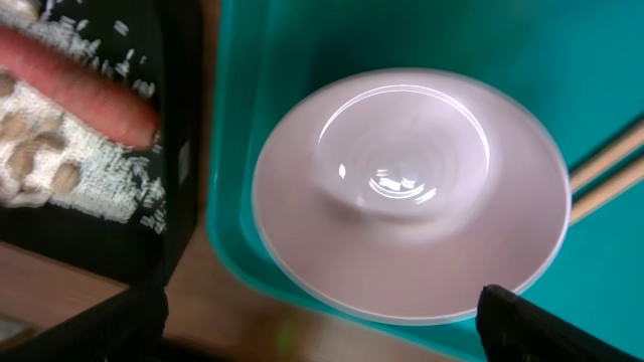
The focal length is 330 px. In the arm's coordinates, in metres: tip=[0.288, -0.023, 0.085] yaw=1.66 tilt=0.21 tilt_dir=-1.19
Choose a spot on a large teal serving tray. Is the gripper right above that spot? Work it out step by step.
Large teal serving tray: at (553, 49)
Going straight down, the gripper lands at: (355, 165)
Error right in the picture: about 0.076 m
Error up in the picture: about 0.060 m
Picture right, in the arm's axes = (cos(yaw), sin(yaw)) = (cos(1.66), sin(1.66)) = (-0.089, 0.996)
Picture up, in the arm's axes = (-sin(yaw), cos(yaw)) = (-0.996, -0.089)
Move = error right * picture right + error up * picture up = 0.076 * (-0.089, 0.996) + 0.060 * (-0.996, -0.089) = (-0.067, 0.070) m
Goal = tip + move = (0.288, -0.023) + (-0.067, 0.070) = (0.221, 0.047) m
Distance to move = sqrt((-0.067)^2 + 0.070^2) = 0.097 m
Lined up (within 0.02 m)? 0.097 >= 0.02, so no
